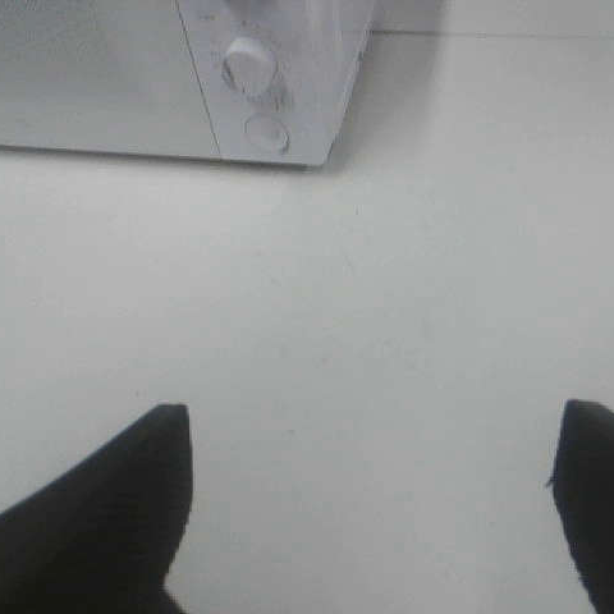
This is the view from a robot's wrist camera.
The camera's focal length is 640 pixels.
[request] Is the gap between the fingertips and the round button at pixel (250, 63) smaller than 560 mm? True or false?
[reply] true
